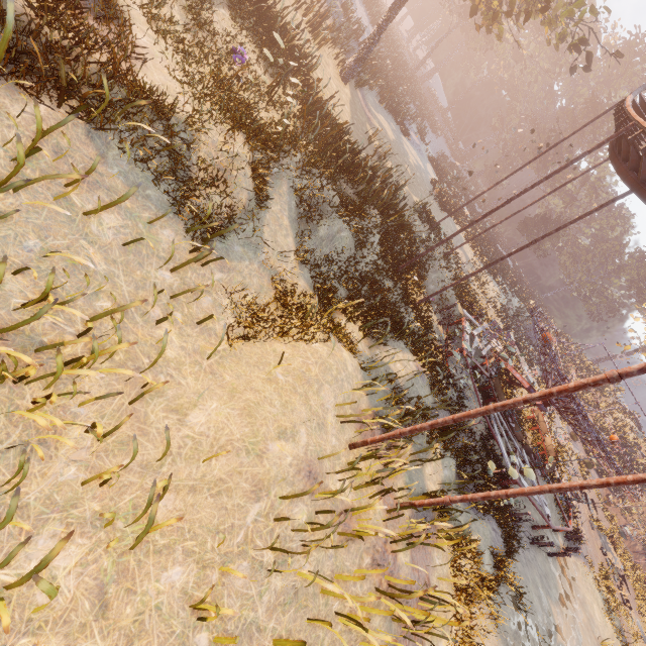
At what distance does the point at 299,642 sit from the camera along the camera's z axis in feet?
14.4

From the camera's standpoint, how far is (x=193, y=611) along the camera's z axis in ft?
13.8

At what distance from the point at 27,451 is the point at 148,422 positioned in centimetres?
148

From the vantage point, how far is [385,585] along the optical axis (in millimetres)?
6781

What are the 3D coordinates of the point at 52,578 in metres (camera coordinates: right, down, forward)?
(-3.01, 2.85, 3.60)

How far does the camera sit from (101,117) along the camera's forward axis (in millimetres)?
5500

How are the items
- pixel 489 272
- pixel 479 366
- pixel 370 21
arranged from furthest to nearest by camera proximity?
1. pixel 370 21
2. pixel 489 272
3. pixel 479 366

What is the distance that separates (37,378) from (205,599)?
3461 mm

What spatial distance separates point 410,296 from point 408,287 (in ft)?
2.52

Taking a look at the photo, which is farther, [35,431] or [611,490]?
[611,490]

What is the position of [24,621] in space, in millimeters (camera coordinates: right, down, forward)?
(-3053, 3053, 3307)

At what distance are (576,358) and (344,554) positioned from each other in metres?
54.4

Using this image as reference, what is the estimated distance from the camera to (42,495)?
387 cm

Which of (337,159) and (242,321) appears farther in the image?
(337,159)

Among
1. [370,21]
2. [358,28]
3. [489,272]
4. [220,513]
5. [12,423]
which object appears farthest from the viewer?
[370,21]

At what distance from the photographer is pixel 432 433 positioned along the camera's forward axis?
11922mm

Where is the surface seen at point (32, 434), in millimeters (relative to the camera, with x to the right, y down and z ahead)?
(-3625, 1393, 4035)

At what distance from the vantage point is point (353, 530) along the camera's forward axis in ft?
22.0

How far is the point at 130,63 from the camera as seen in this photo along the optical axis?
6246 mm

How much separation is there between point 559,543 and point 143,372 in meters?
21.7

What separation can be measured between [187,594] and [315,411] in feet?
12.9

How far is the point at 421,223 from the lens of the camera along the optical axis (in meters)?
21.0

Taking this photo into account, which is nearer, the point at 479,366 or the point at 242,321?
the point at 242,321
